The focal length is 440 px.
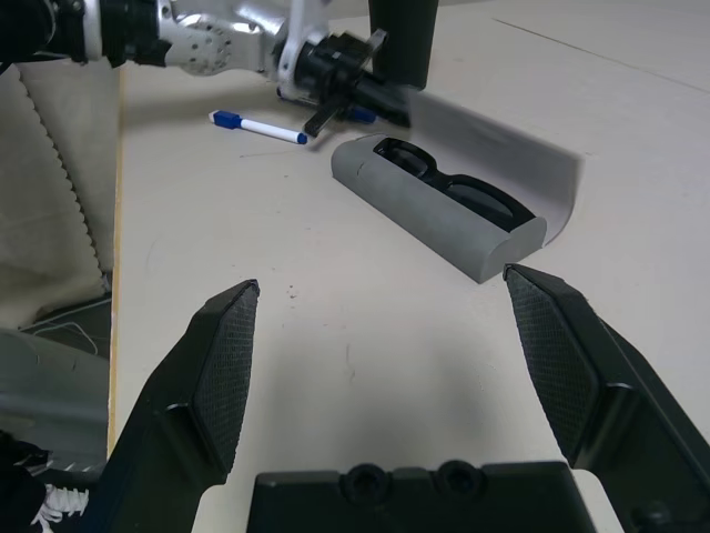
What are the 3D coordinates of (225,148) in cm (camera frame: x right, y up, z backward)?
(-10.2, 9.8, -36.1)

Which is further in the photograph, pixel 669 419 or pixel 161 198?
pixel 161 198

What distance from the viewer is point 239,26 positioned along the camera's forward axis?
13.12 inches

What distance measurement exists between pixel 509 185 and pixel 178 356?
0.286 m

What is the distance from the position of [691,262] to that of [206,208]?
12.37 inches

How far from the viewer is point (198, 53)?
0.337m

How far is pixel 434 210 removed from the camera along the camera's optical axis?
0.260m

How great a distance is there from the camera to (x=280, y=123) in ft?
1.301

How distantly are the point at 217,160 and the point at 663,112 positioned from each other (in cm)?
43.1

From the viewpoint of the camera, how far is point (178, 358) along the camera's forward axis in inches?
3.64

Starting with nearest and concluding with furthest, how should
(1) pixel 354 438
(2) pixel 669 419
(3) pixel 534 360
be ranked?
(2) pixel 669 419
(3) pixel 534 360
(1) pixel 354 438

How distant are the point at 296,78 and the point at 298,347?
0.235 meters

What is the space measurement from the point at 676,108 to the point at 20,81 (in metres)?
1.063

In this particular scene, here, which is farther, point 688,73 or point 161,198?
point 688,73

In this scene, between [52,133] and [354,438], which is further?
[52,133]

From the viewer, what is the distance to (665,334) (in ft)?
0.743

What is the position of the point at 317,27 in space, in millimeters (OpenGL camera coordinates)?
(-25, 191, -347)

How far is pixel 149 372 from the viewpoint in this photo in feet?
0.661

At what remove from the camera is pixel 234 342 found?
11.1 cm

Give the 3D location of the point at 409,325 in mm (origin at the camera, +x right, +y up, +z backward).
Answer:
(31, -31, -227)

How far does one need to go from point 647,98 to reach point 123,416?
1.792 feet

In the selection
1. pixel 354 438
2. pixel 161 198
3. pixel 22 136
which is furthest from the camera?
pixel 22 136

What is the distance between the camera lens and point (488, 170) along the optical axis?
0.334m
